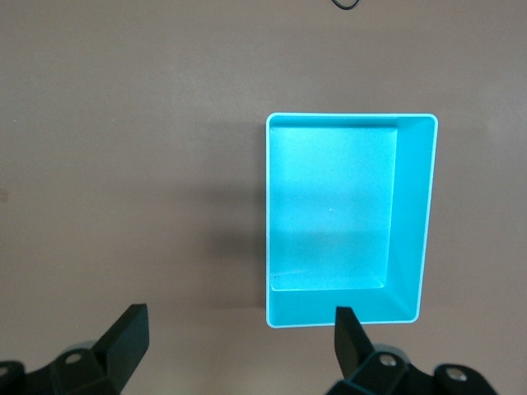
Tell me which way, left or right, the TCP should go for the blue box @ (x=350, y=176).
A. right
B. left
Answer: A
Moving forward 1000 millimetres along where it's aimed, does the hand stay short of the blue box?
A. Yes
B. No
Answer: B
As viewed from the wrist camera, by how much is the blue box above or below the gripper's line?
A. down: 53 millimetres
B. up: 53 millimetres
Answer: B
